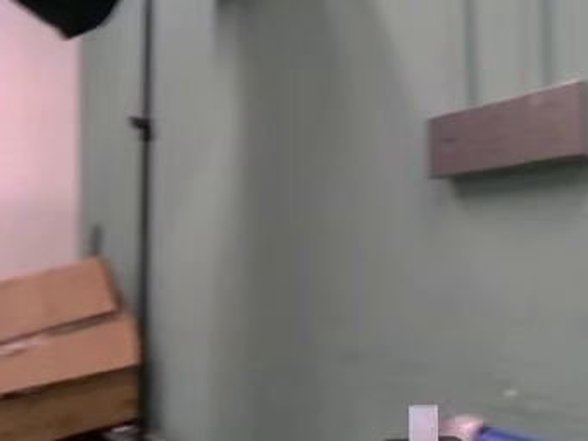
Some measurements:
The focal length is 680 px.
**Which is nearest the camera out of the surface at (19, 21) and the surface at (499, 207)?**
surface at (499, 207)

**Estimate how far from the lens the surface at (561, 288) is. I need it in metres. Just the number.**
0.79

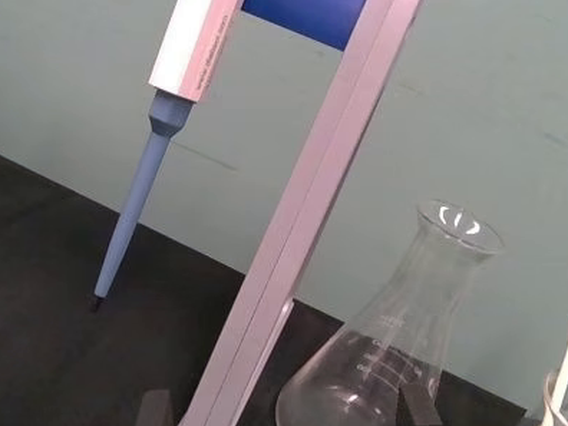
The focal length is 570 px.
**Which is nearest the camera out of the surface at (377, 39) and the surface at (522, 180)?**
surface at (377, 39)

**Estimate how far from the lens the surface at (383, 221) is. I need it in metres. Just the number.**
0.67

